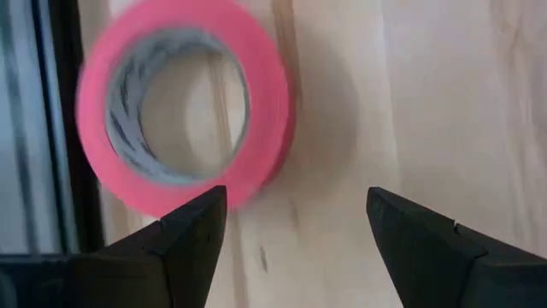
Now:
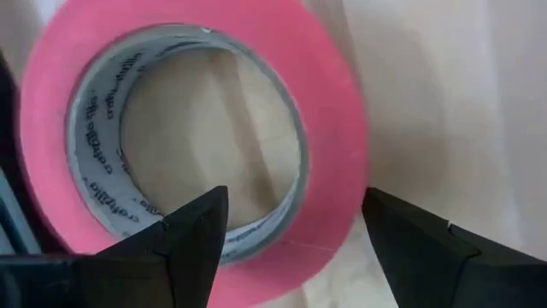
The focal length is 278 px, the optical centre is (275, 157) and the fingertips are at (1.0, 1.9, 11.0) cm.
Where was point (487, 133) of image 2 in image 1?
[383, 127]
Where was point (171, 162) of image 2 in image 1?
[170, 123]
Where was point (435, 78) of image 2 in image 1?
[351, 85]
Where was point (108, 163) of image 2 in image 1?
[132, 114]
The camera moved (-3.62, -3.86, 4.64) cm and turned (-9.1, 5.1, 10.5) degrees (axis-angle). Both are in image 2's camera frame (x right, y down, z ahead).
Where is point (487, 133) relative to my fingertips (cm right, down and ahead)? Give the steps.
Match in image 1: (383, 127)
Lens distortion: small
With the camera's turn undone = (383, 127) rotated by (9.1, -5.1, -10.5) degrees = (347, 66)
Parallax in x = 347 - 487 = -140 px
Pixels from centre = 347 - 275 = 72 px
Depth = (focal length * move right - pixels from centre * move ahead) / parallax = (278 * (-3.62) - 72 * 4.64) / (-140) = (-1006.36 - 334.08) / (-140) = -1340.44 / (-140) = 9.6 cm
Right of the camera = (x - centre x) * depth / focal length = (487 - 275) * 9.6 / 278 = 7.3 cm
Down from the camera = (y - centre y) * depth / focal length = (133 - 157) * 9.6 / 278 = -0.8 cm
From the fingertips = (right, down, depth) - fingertips = (7.3, -0.8, 9.6) - (1.0, 1.9, 11.0) = (6.3, -2.7, -1.4) cm
Between the fingers? no
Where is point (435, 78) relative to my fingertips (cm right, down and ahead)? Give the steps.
Match in image 1: (351, 85)
Lens distortion: small
With the camera's turn undone = (351, 85) rotated by (9.1, -5.1, -10.5) degrees = (310, 26)
Parallax in x = 310 - 435 = -125 px
Pixels from centre = 310 - 275 = 35 px
Depth = (focal length * move right - pixels from centre * move ahead) / parallax = (278 * (-3.62) - 35 * 4.64) / (-125) = (-1006.36 - 162.4) / (-125) = -1168.76 / (-125) = 9.4 cm
Right of the camera = (x - centre x) * depth / focal length = (435 - 275) * 9.4 / 278 = 5.4 cm
Down from the camera = (y - centre y) * depth / focal length = (78 - 157) * 9.4 / 278 = -2.7 cm
From the fingertips = (right, down, depth) - fingertips = (5.4, -2.7, 9.4) - (1.0, 1.9, 11.0) = (4.4, -4.6, -1.6) cm
Between the fingers? no
